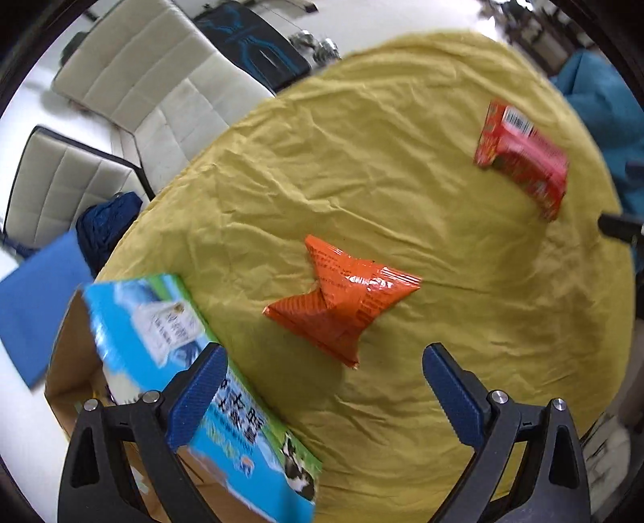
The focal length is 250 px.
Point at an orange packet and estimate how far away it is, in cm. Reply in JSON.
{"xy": [342, 298], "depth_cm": 16.0}
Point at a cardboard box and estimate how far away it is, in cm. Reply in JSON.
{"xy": [161, 334], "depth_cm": 14.4}
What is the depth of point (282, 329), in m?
0.189
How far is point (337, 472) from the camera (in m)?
0.195
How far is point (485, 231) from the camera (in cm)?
16.7
